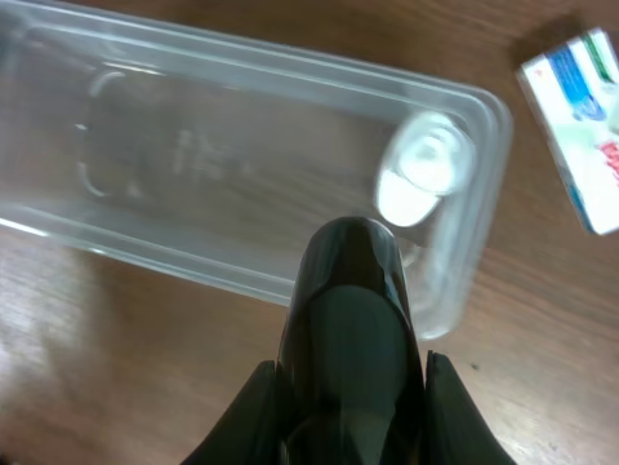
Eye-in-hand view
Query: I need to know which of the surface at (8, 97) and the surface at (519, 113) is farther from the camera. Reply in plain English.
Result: The surface at (8, 97).
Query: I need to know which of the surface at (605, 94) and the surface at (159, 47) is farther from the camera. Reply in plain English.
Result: The surface at (159, 47).
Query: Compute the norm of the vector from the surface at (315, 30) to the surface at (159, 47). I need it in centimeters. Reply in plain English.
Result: It comes to 12.6 cm.
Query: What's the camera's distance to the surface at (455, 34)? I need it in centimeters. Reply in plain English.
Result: 29.4 cm, roughly.
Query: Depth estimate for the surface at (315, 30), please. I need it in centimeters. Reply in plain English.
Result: 31.3 cm, roughly.
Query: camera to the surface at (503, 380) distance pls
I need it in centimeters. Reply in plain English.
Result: Its depth is about 31.2 cm.
